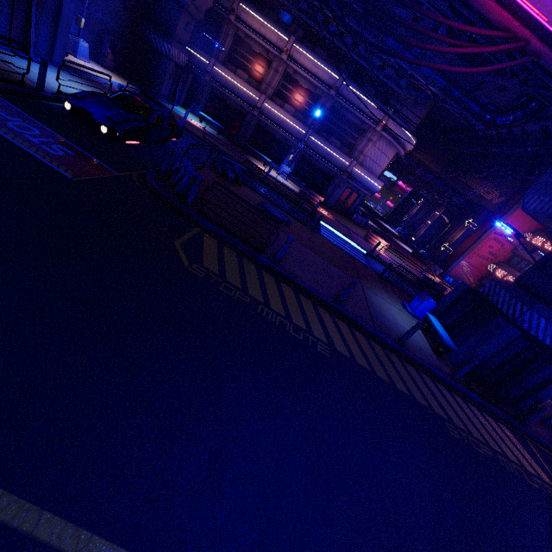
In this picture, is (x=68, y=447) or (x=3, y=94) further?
(x=3, y=94)

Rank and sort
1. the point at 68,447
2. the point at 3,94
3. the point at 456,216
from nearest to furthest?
the point at 68,447
the point at 3,94
the point at 456,216

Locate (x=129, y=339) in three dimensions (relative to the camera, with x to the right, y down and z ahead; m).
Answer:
(-2.40, 1.04, 4.54)

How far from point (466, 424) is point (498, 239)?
32.0m

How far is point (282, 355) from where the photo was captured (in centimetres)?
636

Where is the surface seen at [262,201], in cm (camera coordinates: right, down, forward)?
(-73, -407, 1507)

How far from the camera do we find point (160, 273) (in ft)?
20.4

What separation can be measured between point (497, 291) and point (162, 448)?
14.6 meters

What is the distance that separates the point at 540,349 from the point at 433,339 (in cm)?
365

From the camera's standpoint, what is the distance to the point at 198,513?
3277 millimetres

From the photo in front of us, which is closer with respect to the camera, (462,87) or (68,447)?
(68,447)

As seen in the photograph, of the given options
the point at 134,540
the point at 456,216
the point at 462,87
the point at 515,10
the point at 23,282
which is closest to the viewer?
the point at 134,540

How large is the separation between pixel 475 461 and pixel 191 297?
28.2 ft

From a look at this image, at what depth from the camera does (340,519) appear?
416 centimetres

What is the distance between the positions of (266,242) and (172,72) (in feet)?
65.1

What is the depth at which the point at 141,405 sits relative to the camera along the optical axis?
12.6 feet

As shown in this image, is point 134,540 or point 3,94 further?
point 3,94

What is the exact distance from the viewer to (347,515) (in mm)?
4273

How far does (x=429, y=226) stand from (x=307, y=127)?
2861 cm

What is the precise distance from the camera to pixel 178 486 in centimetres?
338

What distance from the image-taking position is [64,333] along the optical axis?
4.03 m

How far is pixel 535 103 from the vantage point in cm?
1612

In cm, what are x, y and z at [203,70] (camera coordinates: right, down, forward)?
(-635, -1791, 2403)
